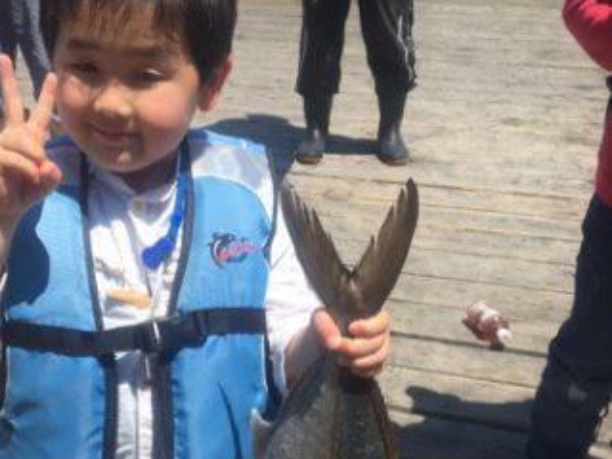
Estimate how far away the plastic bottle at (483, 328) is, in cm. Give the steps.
Edge pixels: (466, 309), (509, 343)
True span ≈ 22.3 cm
Span in the image = √((509 − 466)² + (343 − 309)²) = 55 px
Focal length ≈ 930 px
Distance from the camera = focal length × true span / span in the image = 930 × 22.3 / 55 = 377.1 cm
